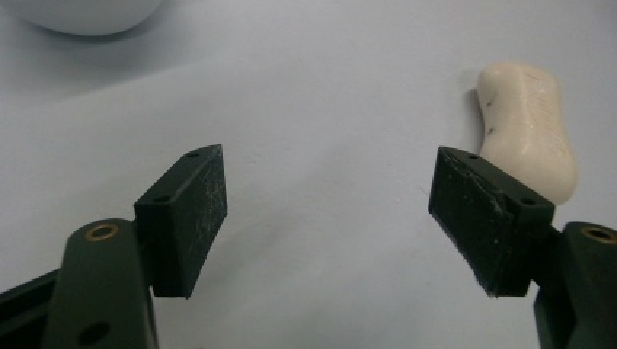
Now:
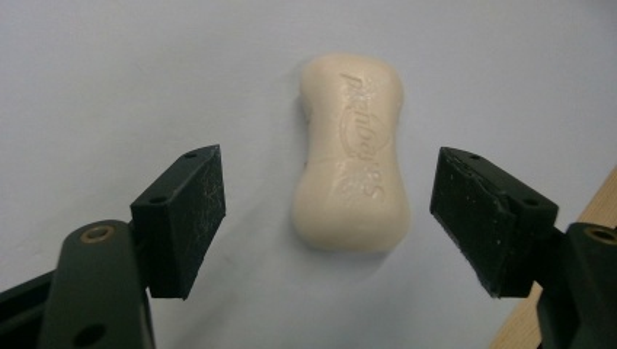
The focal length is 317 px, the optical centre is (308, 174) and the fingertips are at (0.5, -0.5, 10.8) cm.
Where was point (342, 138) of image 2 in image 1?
[530, 112]
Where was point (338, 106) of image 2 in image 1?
[524, 91]
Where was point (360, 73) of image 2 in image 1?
[536, 74]
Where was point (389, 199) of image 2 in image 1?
[569, 159]
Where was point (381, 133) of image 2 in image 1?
[556, 115]
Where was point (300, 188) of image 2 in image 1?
[492, 143]
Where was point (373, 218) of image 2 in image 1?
[560, 168]
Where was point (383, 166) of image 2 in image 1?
[561, 137]
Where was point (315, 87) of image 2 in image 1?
[501, 78]
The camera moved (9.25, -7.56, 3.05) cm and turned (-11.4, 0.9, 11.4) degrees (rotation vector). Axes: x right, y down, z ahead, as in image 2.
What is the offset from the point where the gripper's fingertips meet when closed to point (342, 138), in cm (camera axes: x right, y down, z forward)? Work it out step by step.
Same point in image 1: (530, 112)
Lens distortion: small
Without the rotation = (530, 112) rotated by (11.4, -0.9, -11.4) degrees = (515, -2)
Shift in x = 515 - 342 = 173 px
Pixels from centre = 515 - 308 = 207 px
Depth = (focal length * move right - pixels from centre * move ahead) / shift = (317 * 9.25 - 207 * 3.05) / 173 = (2932.25 - 631.35) / 173 = 2300.9 / 173 = 13.3 cm
Right of the camera = (x - centre x) * depth / focal length = (342 - 308) * 13.3 / 317 = 1.4 cm
Down from the camera = (y - centre y) * depth / focal length = (138 - 174) * 13.3 / 317 = -1.5 cm
Offset = (right, down, depth) - fingertips = (1.4, -1.5, 13.3) - (0.5, -0.5, 10.8) = (0.9, -1.0, 2.5) cm
Is that point where the fingertips would close? no
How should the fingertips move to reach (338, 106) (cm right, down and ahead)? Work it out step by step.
Same point in image 1: (524, 91)
Lens distortion: small
Without the rotation = (524, 91) rotated by (11.4, -0.9, -11.4) degrees = (507, -25)
Shift in x = 507 - 338 = 169 px
Pixels from centre = 507 - 308 = 199 px
Depth = (focal length * move right - pixels from centre * move ahead) / shift = (317 * 9.25 - 199 * 3.05) / 169 = (2932.25 - 606.95) / 169 = 2325.3 / 169 = 13.8 cm
Right of the camera = (x - centre x) * depth / focal length = (338 - 308) * 13.8 / 317 = 1.3 cm
Down from the camera = (y - centre y) * depth / focal length = (106 - 174) * 13.8 / 317 = -3.0 cm
Offset = (right, down, depth) - fingertips = (1.3, -3.0, 13.8) - (0.5, -0.5, 10.8) = (0.8, -2.5, 3.0) cm
Is that point where the fingertips would close? no
